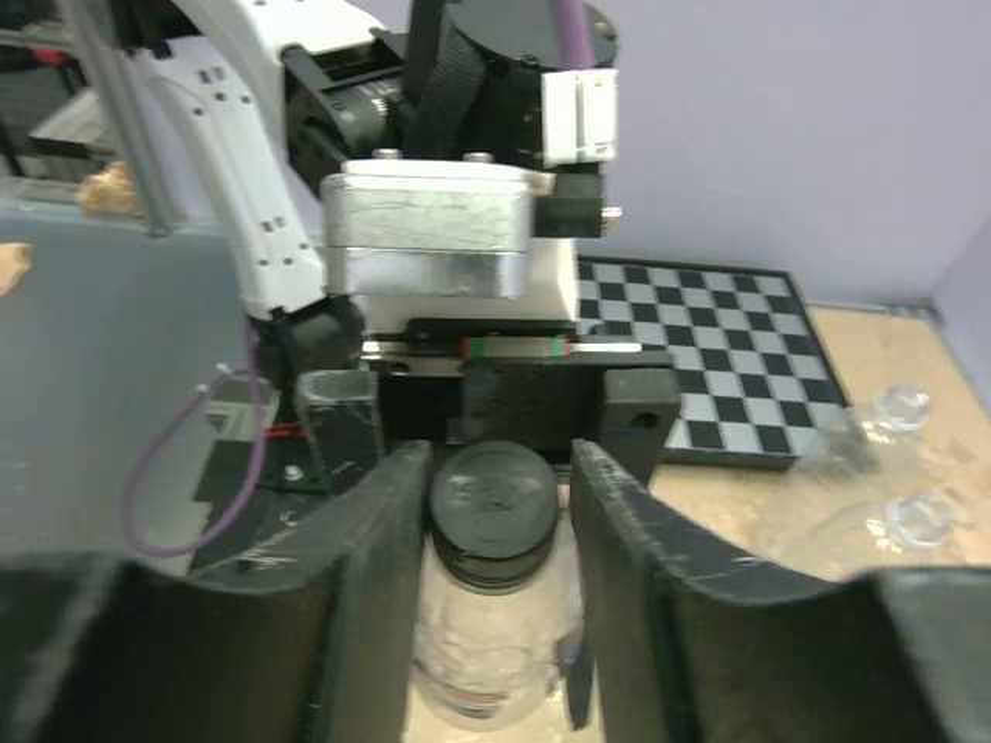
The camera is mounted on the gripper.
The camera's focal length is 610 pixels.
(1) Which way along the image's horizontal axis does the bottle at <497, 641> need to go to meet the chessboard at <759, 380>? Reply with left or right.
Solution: Right
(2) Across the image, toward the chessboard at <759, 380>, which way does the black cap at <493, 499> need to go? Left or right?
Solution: Right
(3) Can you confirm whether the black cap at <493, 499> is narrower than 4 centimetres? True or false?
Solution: True
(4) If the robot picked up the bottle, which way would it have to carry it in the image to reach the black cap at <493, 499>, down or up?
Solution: Up
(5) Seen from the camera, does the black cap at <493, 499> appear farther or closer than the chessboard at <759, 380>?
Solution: Closer
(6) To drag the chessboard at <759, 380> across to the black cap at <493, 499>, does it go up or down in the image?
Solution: Down
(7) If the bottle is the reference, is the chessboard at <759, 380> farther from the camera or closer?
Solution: Farther
